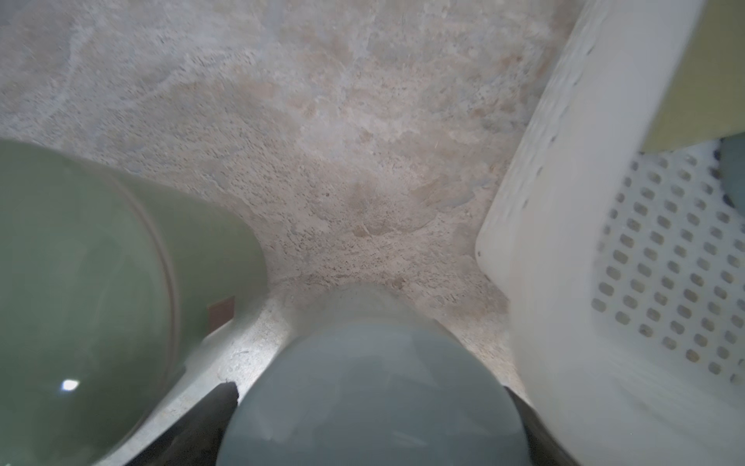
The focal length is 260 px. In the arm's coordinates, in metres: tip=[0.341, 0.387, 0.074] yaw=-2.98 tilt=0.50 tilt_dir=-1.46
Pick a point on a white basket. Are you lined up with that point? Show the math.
White basket: at (622, 285)
Spot straight below the gripper: (360, 342)
Gap right in the picture ≈ 0.150 m
Gap up in the picture ≈ 0.032 m
Picture right, in the arm's axes = (cos(yaw), sin(yaw)) = (cos(-2.98), sin(-2.98)) = (-0.987, -0.161)
Picture up, in the arm's axes = (-sin(yaw), cos(yaw)) = (0.161, -0.987)
Move = gap right × picture right + gap up × picture up = 0.150 × (-0.987, -0.161) + 0.032 × (0.161, -0.987) = (-0.143, -0.056) m
Target = tip + move = (0.341, 0.387) + (-0.143, -0.056) = (0.198, 0.331) m
Distance to move = √((-0.143)² + (-0.056)²) = 0.154 m
Lined up (within 0.02 m)? 0.154 ≥ 0.02, so no
